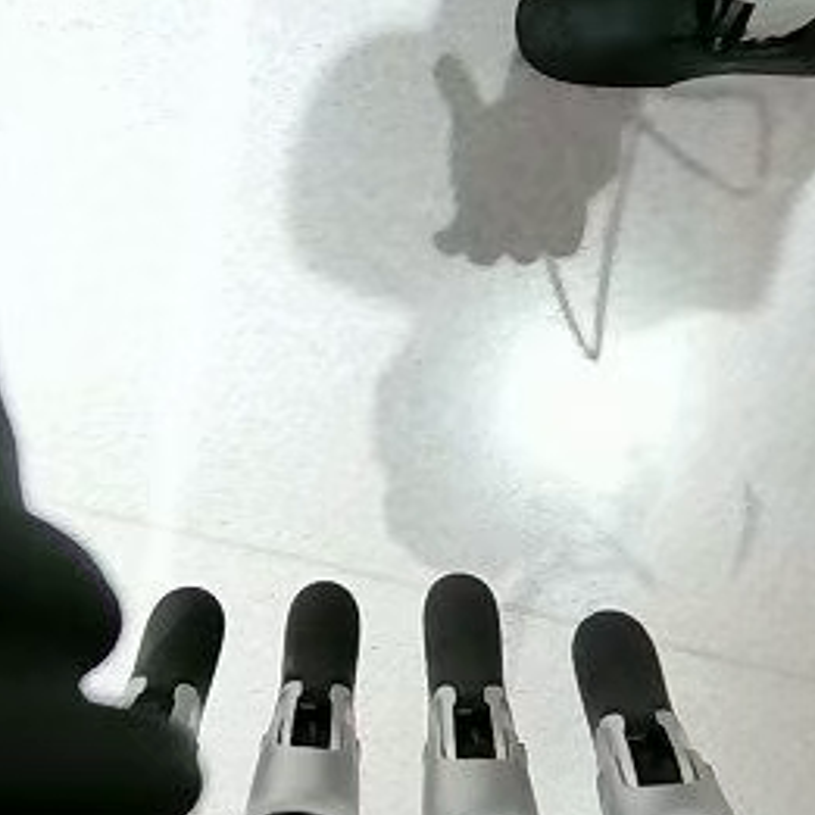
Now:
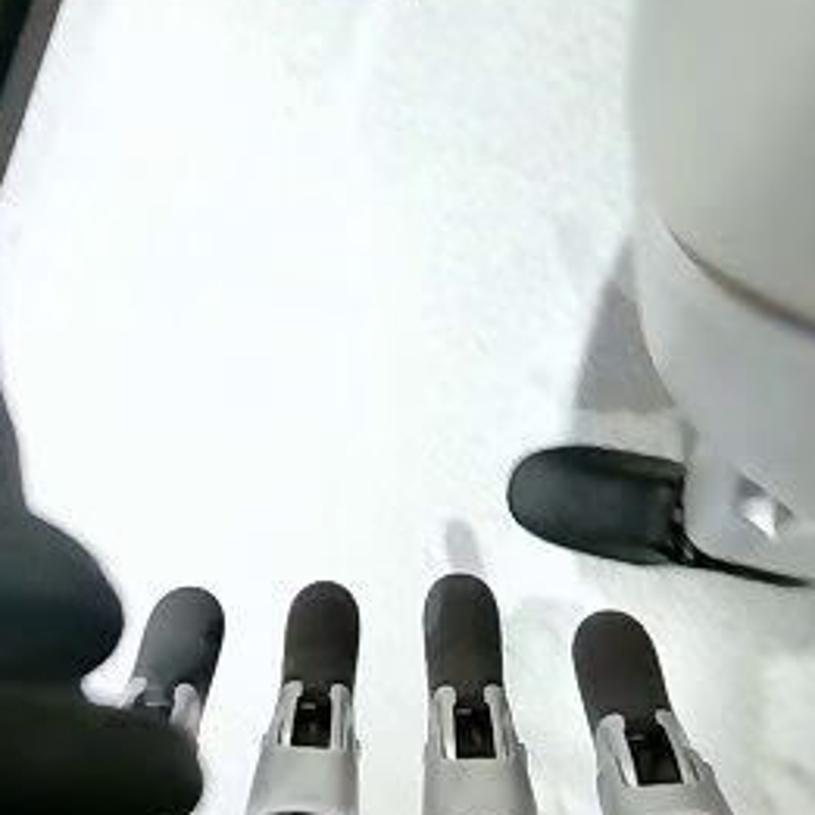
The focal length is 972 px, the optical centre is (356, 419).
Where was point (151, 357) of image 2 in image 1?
out of view
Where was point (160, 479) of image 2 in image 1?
[121, 68]
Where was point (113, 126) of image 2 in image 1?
out of view
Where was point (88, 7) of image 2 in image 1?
out of view
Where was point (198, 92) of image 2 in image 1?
out of view
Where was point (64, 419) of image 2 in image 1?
out of view
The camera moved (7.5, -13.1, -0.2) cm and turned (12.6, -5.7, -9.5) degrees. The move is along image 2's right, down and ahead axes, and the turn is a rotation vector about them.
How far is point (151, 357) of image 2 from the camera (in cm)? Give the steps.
In image 1: out of view, so can't triangulate
Depth by eye: about 65.5 cm
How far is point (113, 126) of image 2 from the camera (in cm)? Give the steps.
In image 1: out of view, so can't triangulate
Depth by eye: about 67.8 cm
